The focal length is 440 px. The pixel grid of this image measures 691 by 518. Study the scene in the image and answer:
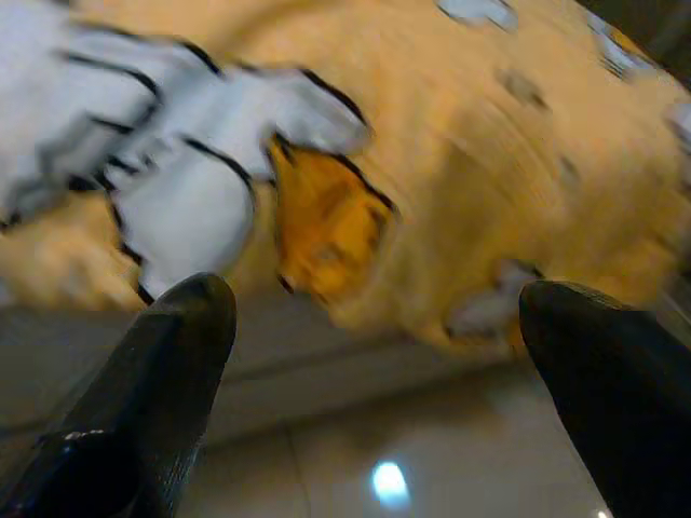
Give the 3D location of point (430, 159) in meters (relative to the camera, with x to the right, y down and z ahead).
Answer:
(0.069, -0.078, 0.351)

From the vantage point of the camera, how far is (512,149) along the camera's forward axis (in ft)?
1.28

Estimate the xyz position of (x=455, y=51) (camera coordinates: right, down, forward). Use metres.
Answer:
(0.099, -0.181, 0.386)

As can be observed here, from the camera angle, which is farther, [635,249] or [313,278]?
[635,249]

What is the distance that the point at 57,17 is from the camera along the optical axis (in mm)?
316

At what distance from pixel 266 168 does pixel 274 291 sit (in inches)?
4.78

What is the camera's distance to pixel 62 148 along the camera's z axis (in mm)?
290

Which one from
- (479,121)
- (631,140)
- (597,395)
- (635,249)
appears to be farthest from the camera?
(635,249)

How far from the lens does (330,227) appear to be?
35.9 centimetres

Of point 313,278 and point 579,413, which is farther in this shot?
point 313,278

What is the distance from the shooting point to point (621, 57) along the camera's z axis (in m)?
0.58

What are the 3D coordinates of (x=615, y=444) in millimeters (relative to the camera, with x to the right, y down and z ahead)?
(44, 30, 71)

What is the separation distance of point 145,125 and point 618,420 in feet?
1.04

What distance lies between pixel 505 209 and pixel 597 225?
0.21 meters

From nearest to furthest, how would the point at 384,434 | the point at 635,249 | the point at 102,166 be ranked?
the point at 102,166 → the point at 635,249 → the point at 384,434

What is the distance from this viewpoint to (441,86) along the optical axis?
360 mm

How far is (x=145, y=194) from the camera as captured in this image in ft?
0.99

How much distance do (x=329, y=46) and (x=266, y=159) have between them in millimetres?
110

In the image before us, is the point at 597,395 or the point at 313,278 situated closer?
the point at 597,395

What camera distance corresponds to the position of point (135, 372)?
63 millimetres

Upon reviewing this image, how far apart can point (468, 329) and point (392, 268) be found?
21.1 cm

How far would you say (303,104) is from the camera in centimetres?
34.0
